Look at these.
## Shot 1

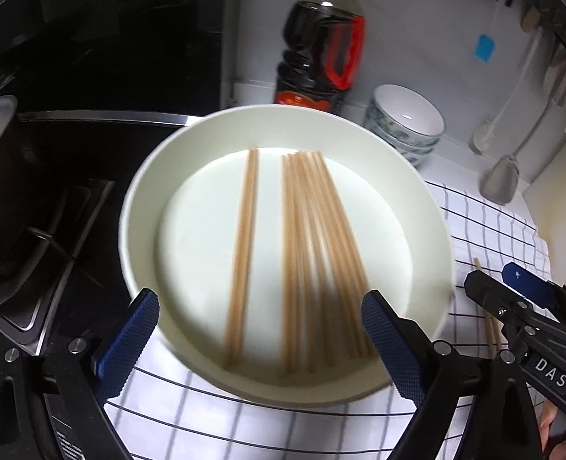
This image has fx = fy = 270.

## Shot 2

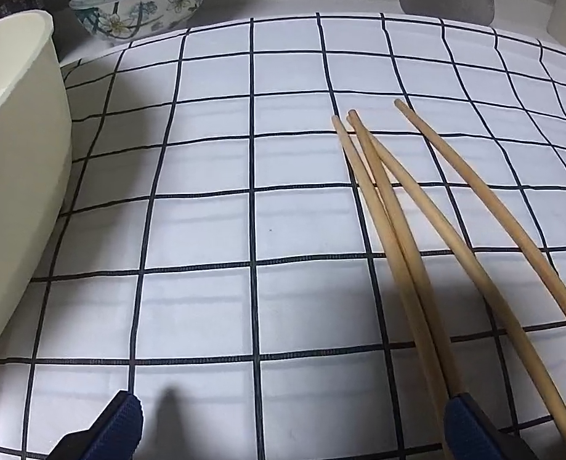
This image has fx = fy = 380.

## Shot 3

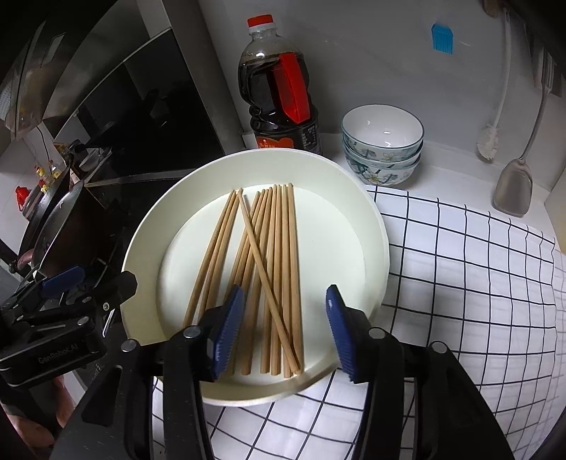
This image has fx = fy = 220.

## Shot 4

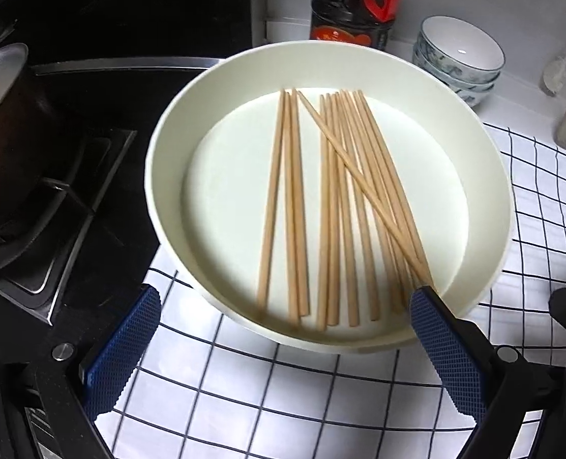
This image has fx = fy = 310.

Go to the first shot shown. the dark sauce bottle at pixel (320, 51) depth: 24.8cm.
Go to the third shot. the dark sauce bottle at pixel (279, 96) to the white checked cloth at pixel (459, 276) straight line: 32.5cm.
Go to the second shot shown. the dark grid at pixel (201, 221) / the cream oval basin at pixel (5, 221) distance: 8.4cm.
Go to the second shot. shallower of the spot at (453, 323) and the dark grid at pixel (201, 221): The spot at (453, 323).
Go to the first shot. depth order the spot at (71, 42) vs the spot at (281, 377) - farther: The spot at (71, 42).
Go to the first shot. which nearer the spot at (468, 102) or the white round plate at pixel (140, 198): The white round plate at pixel (140, 198).
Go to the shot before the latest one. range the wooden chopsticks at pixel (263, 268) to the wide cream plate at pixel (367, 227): 11.6cm.
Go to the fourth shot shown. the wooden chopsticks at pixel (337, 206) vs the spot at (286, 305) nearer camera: The spot at (286, 305).
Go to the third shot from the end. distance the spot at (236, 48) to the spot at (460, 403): 23.8cm.
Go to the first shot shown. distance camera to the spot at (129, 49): 25.0cm.
